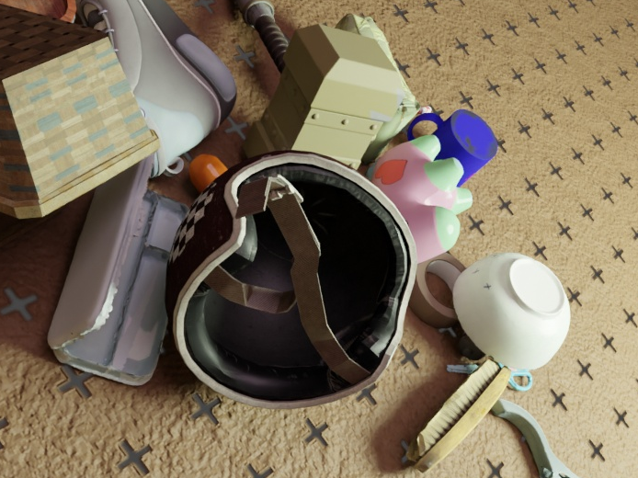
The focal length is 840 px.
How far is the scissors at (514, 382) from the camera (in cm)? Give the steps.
Opposite edges: (446, 369), (533, 382)
Actual size parallel to the image plane: about 10.9 cm
Size in pixels = sqrt((533 - 446)^2 + (382 - 369)^2) = 88 px
Distance from the camera = focal length * actual size / size in pixels = 840 * 10.9 / 88 = 104.0 cm
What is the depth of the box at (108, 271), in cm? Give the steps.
Opposite edges: (150, 159), (80, 370)
Actual size parallel to the image plane: about 20.4 cm
Size in pixels = sqrt((150 - 80)^2 + (370 - 159)^2) = 222 px
Distance from the camera = focal length * actual size / size in pixels = 840 * 20.4 / 222 = 77.2 cm
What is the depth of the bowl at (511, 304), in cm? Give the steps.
Opposite edges: (454, 310), (570, 310)
Actual size parallel to the image plane: about 14.1 cm
Size in pixels = 570 - 454 = 116 px
Distance from the camera = focal length * actual size / size in pixels = 840 * 14.1 / 116 = 102.1 cm
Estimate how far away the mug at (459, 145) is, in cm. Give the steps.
Opposite edges: (419, 113), (481, 169)
Actual size parallel to the image plane: about 11.2 cm
Size in pixels = sqrt((481 - 419)^2 + (169 - 113)^2) = 84 px
Distance from the camera = focal length * actual size / size in pixels = 840 * 11.2 / 84 = 112.0 cm
